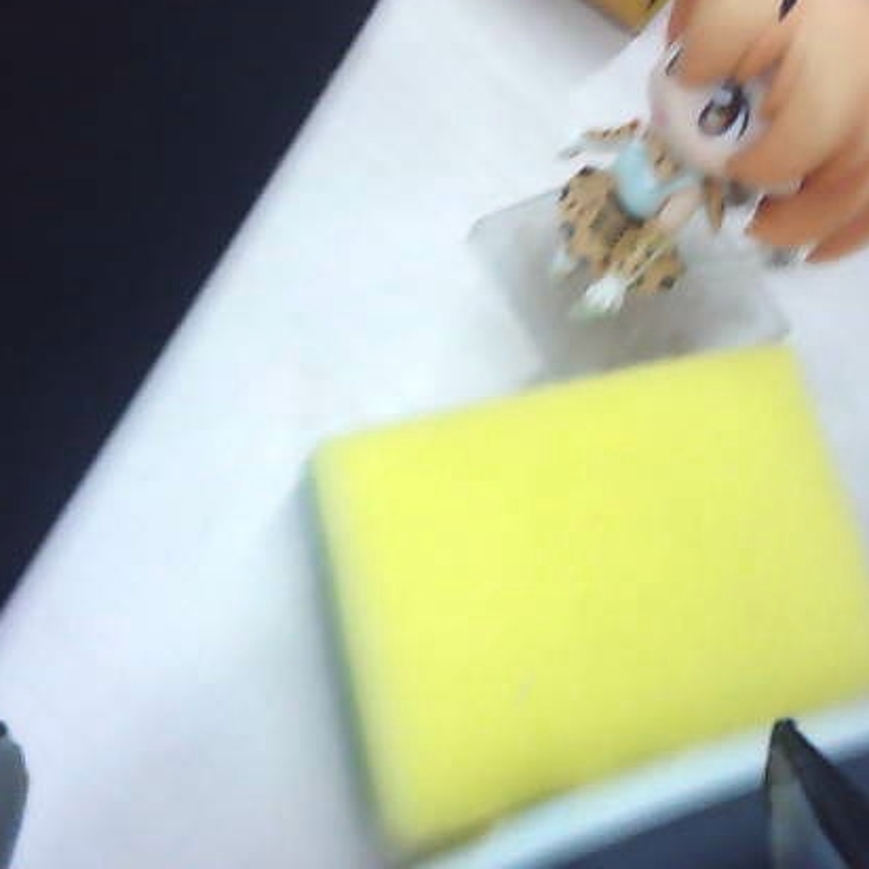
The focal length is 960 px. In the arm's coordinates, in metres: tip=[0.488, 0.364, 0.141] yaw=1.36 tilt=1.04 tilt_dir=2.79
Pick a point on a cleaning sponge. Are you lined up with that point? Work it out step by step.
Cleaning sponge: at (606, 597)
Going straight down, the gripper lands at: (315, 790)
Gap right in the picture ≈ 0.045 m
Gap up in the picture ≈ 0.031 m
Picture right, in the arm's axes = (cos(yaw), sin(yaw)) = (cos(1.36), sin(1.36)) = (0.209, 0.978)
Picture up, in the arm's axes = (-sin(yaw), cos(yaw)) = (-0.978, 0.209)
Move = gap right × picture right + gap up × picture up = 0.045 × (0.209, 0.978) + 0.031 × (-0.978, 0.209) = (-0.021, 0.050) m
Target = tip + move = (0.488, 0.364) + (-0.021, 0.050) = (0.467, 0.414) m
Distance to move = √((-0.021)² + 0.050²) = 0.054 m
Lined up (within 0.02 m)? 0.054 ≥ 0.02, so no
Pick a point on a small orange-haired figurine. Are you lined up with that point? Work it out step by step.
Small orange-haired figurine: at (764, 110)
Going straight down, the gripper lands at: (315, 790)
Gap right in the picture ≈ 0.059 m
Gap up in the picture ≈ 0.104 m
Picture right, in the arm's axes = (cos(yaw), sin(yaw)) = (cos(1.36), sin(1.36)) = (0.209, 0.978)
Picture up, in the arm's axes = (-sin(yaw), cos(yaw)) = (-0.978, 0.209)
Move = gap right × picture right + gap up × picture up = 0.059 × (0.209, 0.978) + 0.104 × (-0.978, 0.209) = (-0.089, 0.079) m
Target = tip + move = (0.488, 0.364) + (-0.089, 0.079) = (0.399, 0.443) m
Distance to move = √((-0.089)² + 0.079²) = 0.119 m
Lined up (within 0.02 m)? 0.119 ≥ 0.02, so no
